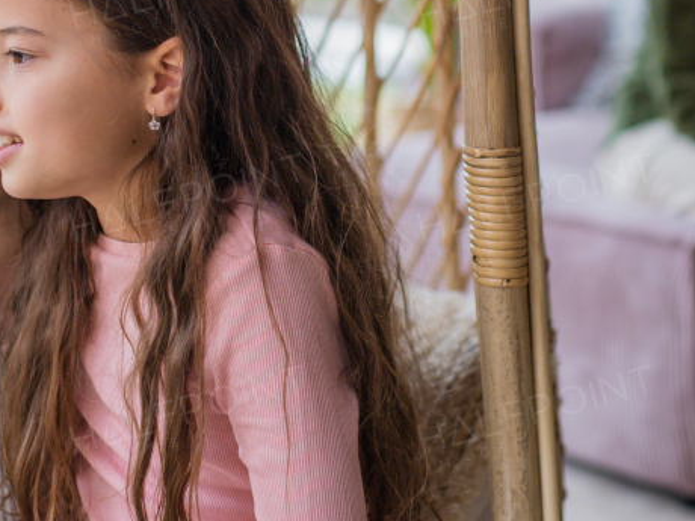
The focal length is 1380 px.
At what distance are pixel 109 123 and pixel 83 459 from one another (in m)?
0.22

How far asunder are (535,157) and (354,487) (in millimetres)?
207

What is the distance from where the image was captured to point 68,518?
89cm

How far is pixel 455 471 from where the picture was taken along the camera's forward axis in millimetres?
995

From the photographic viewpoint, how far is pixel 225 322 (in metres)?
0.79

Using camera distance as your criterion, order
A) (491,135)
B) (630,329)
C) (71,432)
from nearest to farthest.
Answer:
(491,135)
(71,432)
(630,329)

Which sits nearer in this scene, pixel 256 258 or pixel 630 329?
pixel 256 258

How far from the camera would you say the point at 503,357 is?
2.53 feet

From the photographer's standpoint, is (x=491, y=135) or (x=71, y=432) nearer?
(x=491, y=135)

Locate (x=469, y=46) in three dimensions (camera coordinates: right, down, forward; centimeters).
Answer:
(7, -12, 73)

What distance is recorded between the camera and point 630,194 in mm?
2089

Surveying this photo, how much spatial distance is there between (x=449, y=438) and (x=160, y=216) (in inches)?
11.6

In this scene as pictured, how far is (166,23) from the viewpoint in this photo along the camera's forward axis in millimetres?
808

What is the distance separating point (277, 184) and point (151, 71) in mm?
100

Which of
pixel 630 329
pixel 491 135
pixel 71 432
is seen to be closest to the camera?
pixel 491 135

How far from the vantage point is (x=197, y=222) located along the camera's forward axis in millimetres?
803

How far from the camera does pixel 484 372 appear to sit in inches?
30.7

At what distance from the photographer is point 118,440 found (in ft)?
2.86

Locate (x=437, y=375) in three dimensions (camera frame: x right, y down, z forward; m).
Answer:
(0.07, 0.08, 1.02)

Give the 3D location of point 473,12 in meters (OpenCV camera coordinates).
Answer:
(0.07, -0.13, 0.72)

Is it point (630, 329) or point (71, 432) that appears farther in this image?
point (630, 329)

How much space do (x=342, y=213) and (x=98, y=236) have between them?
0.17 m

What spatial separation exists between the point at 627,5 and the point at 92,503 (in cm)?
197
